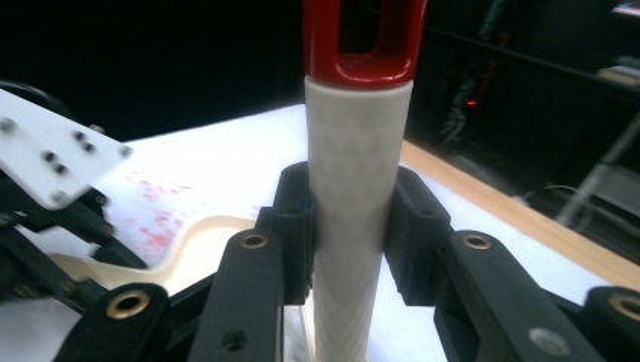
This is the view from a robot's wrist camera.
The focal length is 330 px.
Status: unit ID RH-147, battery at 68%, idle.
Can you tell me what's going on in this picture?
A black gripper is holding a pale, textured handle with a red end above a white table, with a cream-coloured object and some reddish marks on the table behind it.
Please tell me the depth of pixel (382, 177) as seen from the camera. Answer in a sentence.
I'd say 0.081 m.
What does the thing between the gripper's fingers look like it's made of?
Most likely plastic.
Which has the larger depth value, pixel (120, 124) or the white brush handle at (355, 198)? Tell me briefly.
pixel (120, 124)
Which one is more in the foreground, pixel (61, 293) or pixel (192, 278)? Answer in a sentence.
Pixel (61, 293) is closest.
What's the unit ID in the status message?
RH-147
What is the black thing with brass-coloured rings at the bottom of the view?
It looks like the robot's own two-fingered gripper.
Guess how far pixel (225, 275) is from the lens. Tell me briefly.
0.061 m.
